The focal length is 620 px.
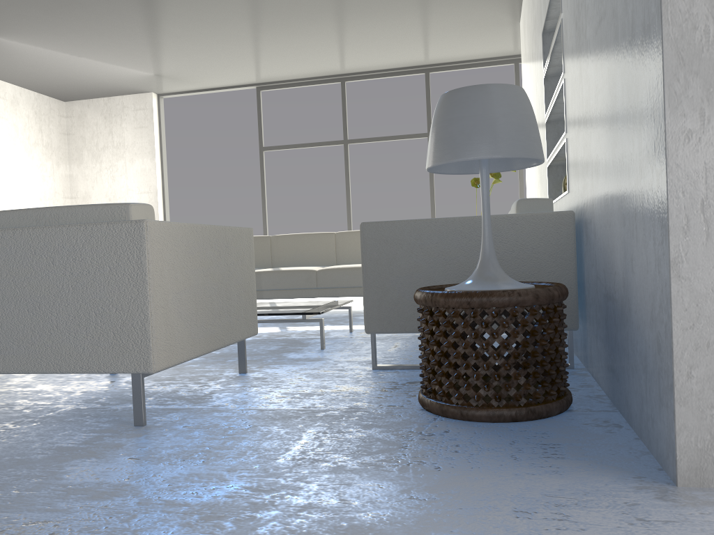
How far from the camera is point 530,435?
1531 mm

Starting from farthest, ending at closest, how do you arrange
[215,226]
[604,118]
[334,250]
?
[334,250] → [215,226] → [604,118]

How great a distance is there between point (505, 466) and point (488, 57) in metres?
6.04

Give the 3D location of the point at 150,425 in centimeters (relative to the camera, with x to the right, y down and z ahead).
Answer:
(-60, 46, 178)

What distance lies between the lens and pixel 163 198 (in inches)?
296

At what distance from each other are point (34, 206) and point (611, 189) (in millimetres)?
6947

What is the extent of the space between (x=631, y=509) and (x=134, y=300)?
4.39 feet

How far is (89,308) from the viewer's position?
178 centimetres

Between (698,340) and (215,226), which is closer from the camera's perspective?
(698,340)

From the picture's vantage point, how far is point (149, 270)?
1.75 meters

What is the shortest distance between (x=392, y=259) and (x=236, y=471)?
120 centimetres

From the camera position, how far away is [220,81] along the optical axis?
7055mm

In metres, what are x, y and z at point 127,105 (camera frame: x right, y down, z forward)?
(-2.77, -1.96, 7.46)

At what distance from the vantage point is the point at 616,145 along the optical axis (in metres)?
1.60

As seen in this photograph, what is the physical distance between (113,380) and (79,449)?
970mm

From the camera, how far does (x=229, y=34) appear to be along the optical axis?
5598mm

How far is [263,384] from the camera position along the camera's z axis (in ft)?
7.53

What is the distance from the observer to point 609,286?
5.83 ft

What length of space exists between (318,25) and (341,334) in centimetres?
317

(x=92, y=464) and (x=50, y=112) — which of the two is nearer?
(x=92, y=464)

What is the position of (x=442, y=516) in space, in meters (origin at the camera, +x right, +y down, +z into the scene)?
(0.15, 0.44, 1.09)

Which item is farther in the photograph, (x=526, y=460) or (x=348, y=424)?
(x=348, y=424)

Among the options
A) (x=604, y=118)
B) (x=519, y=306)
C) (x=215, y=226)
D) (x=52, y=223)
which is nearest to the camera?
(x=519, y=306)
